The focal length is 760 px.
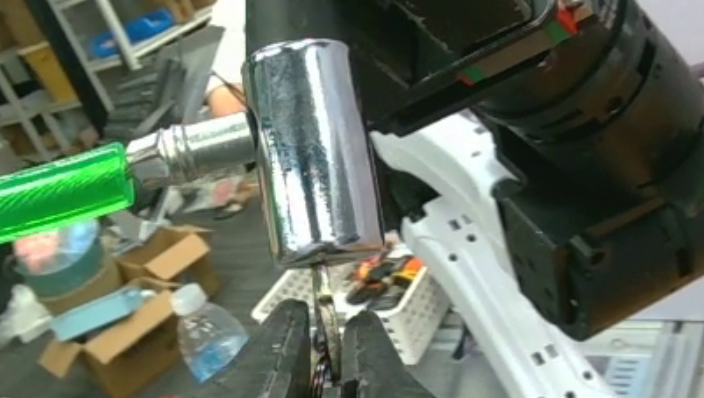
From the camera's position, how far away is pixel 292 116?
0.129 metres

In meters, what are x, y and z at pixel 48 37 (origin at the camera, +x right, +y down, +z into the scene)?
(-1.697, -0.900, 4.250)

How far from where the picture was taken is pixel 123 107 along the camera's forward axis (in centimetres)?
81.8

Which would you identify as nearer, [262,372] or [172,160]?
[262,372]

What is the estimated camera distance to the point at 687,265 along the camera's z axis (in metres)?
0.294

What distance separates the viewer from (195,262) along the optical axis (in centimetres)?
310.1

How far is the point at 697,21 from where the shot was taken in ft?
1.974

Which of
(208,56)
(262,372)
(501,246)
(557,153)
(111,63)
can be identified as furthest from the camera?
(111,63)

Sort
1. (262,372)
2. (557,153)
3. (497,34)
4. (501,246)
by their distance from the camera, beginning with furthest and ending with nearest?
(501,246)
(557,153)
(497,34)
(262,372)

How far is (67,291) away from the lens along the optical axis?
269.5cm

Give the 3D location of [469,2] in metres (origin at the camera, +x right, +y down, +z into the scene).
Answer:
(0.025, -0.041, 0.160)

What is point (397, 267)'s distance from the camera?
1.008m

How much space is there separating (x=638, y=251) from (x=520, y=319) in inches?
8.00

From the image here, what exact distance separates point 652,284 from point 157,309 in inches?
102.51

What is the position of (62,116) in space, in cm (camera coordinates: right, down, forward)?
(-168.5, -47.7, 441.2)

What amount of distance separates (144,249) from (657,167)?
3.115 m

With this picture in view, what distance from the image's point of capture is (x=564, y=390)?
46.0cm

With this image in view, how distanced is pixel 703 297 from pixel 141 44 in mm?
4302

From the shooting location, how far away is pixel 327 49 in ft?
0.439

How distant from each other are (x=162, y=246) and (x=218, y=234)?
318 mm

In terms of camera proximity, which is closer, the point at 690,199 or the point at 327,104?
the point at 327,104

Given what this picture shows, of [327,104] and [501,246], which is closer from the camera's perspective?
[327,104]
